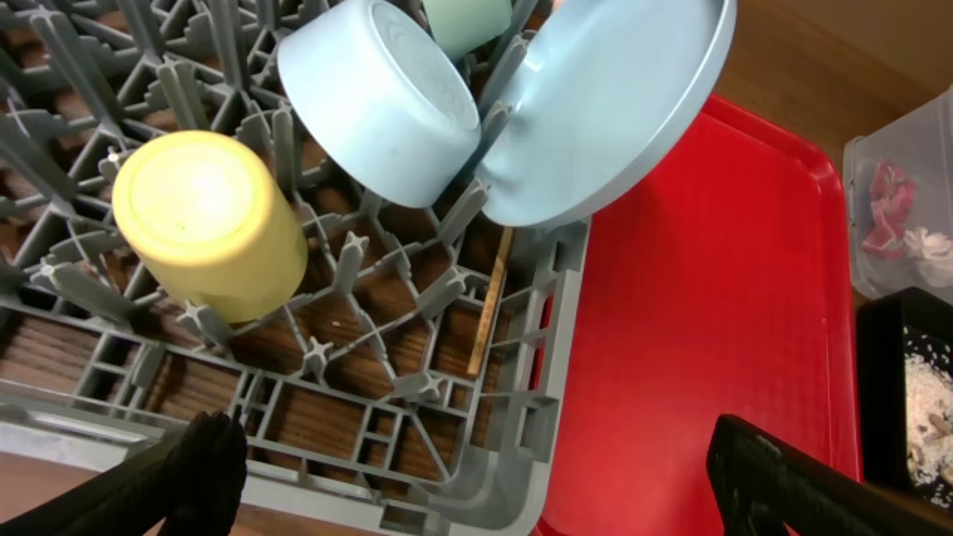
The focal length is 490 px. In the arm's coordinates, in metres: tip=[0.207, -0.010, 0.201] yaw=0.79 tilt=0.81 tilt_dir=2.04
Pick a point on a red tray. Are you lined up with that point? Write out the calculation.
Red tray: at (716, 317)
Going straight down, the gripper lands at: (362, 424)
Gap right in the image: about 0.285 m
Gap up in the image: about 0.085 m
Image right, in the arm's axes = (cos(yaw), sin(yaw)) = (cos(0.79), sin(0.79)) = (0.704, 0.710)
Image up, in the arm's axes = (-sin(yaw), cos(yaw)) = (-0.710, 0.704)
Move = gap right * image right + gap up * image up = 0.285 * (0.704, 0.710) + 0.085 * (-0.710, 0.704) = (0.140, 0.262) m
New position = tip + move = (0.207, -0.010) + (0.140, 0.262) = (0.347, 0.252) m
Distance to move = sqrt(0.140^2 + 0.262^2) = 0.297 m
Lined up (within 0.02 m)? 0.297 >= 0.02, so no
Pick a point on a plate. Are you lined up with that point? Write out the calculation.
Plate: at (611, 87)
Going straight down, the gripper lands at: (362, 424)
Gap right in the image: about 0.109 m
Gap up in the image: about 0.178 m
Image right, in the arm's axes = (cos(yaw), sin(yaw)) = (cos(0.79), sin(0.79)) = (0.704, 0.710)
Image up, in the arm's axes = (-sin(yaw), cos(yaw)) = (-0.710, 0.704)
Move = gap right * image right + gap up * image up = 0.109 * (0.704, 0.710) + 0.178 * (-0.710, 0.704) = (-0.050, 0.203) m
New position = tip + move = (0.207, -0.010) + (-0.050, 0.203) = (0.157, 0.193) m
Distance to move = sqrt((-0.050)^2 + 0.203^2) = 0.209 m
Lined up (within 0.02 m)? 0.209 >= 0.02, so no
